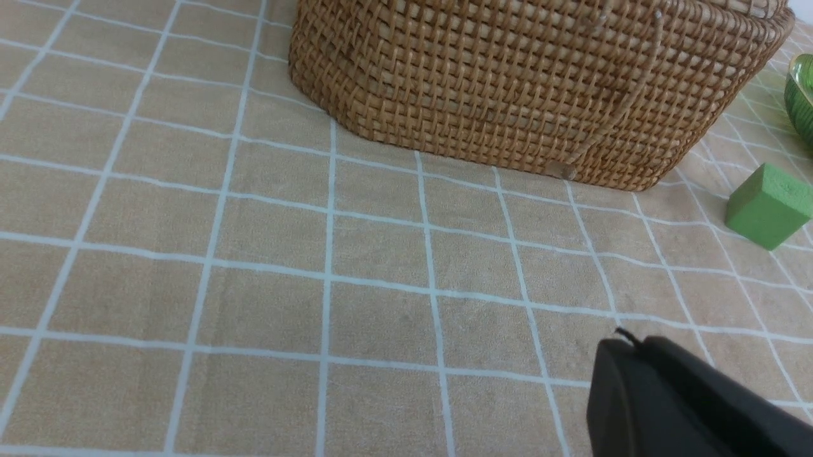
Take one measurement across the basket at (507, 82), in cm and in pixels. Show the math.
Real size ≈ 23.4 cm
Edges: (305, 95), (736, 95)
Size in the image = 736 - 305 = 431 px
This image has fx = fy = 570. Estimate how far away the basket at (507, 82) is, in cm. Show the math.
Distance = focal length * real size / size in the image = 570 * 23.4 / 431 = 30.9 cm
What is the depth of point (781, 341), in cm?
32.9
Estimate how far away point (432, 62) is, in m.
0.27
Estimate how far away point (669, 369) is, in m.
0.10
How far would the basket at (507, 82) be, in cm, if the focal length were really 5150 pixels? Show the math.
Distance = focal length * real size / size in the image = 5150 * 23.4 / 431 = 279.6 cm
